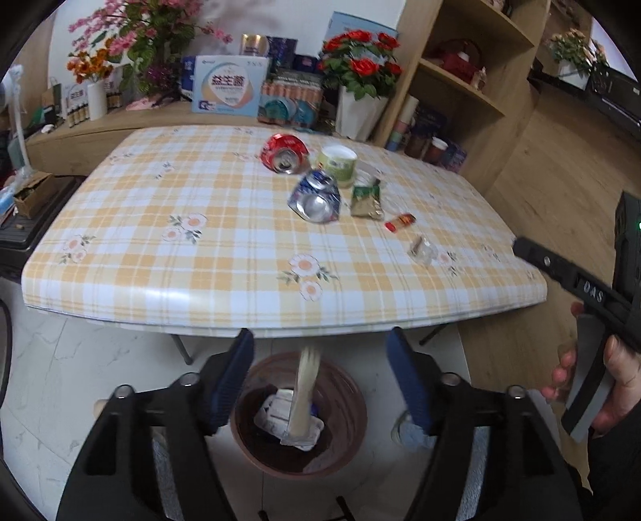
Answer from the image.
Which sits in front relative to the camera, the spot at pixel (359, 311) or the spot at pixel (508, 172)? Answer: The spot at pixel (359, 311)
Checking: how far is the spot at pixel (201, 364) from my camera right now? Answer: Roughly 63.3 cm
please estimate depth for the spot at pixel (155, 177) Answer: Roughly 36.7 cm
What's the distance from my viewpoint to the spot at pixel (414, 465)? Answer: Roughly 54.9 cm
